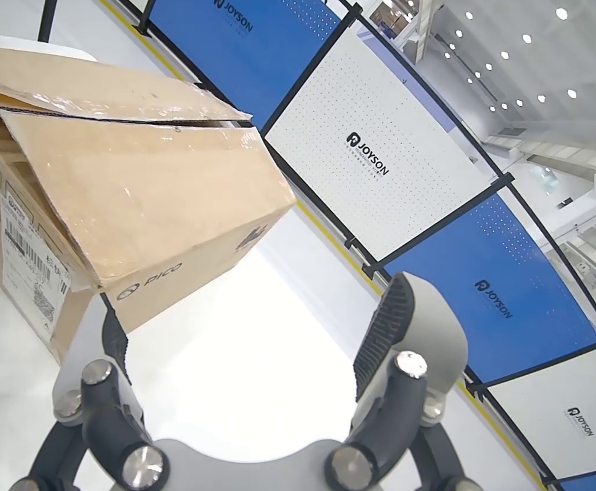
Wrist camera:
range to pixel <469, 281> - 2.4 m
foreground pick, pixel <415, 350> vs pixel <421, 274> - Pixel <415, 350>
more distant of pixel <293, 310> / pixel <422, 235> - Pixel <422, 235>
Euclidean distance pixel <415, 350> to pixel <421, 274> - 2.6 m
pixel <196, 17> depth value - 2.2 m
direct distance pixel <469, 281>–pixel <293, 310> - 2.3 m
